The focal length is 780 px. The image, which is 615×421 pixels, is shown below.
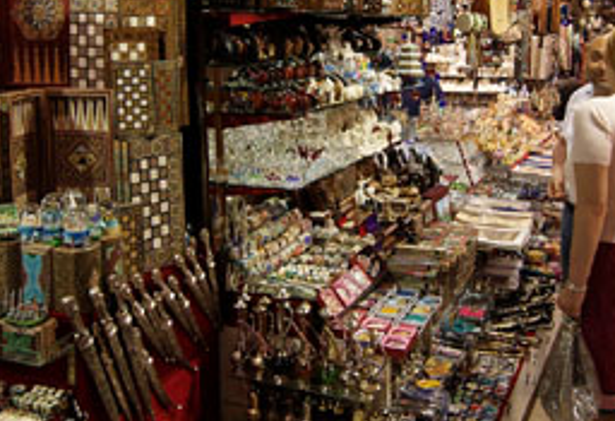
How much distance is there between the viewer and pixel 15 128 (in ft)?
8.70

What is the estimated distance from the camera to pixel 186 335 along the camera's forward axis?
2.98 metres

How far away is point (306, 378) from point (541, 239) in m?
2.59

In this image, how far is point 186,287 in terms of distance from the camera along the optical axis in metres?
2.96

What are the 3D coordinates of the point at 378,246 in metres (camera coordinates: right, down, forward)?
(0.32, 0.16, 3.58)

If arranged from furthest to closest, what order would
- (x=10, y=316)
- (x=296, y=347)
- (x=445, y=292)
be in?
1. (x=445, y=292)
2. (x=296, y=347)
3. (x=10, y=316)

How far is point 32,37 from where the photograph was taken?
2.84 meters

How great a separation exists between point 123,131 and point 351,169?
144 centimetres

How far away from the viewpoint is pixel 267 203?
3.30m

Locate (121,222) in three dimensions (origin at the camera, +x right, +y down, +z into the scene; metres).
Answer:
(-0.63, 0.04, 2.68)

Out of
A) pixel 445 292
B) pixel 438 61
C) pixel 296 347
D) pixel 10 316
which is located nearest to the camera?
pixel 10 316

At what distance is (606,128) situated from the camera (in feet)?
8.22

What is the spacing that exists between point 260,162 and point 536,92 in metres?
5.96

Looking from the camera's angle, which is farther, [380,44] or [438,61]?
[438,61]

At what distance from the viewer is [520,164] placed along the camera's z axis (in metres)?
5.57

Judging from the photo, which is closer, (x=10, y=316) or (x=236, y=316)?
(x=10, y=316)

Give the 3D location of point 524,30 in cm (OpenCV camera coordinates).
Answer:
(219, -181, 766)

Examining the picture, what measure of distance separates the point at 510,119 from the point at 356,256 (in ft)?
11.4

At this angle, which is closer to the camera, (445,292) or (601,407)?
(601,407)

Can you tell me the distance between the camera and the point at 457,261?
143 inches

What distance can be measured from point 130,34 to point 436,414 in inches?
69.7

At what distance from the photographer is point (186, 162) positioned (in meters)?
3.04

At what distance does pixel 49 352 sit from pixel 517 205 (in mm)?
3114
